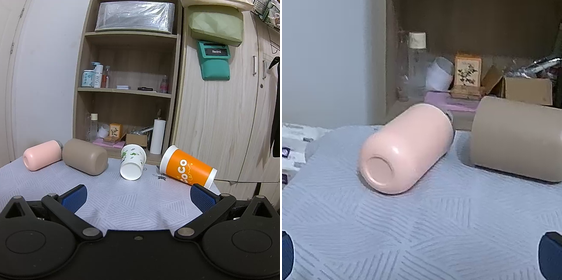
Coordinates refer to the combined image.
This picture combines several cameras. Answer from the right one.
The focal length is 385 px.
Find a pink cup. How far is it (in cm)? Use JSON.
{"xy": [405, 155], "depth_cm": 33.8}
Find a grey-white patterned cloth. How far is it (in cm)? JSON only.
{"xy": [458, 234], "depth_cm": 30.2}
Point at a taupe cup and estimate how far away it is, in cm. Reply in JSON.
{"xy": [523, 139], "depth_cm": 36.6}
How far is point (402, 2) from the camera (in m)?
0.892
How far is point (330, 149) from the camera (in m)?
0.452
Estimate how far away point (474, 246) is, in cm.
28.8
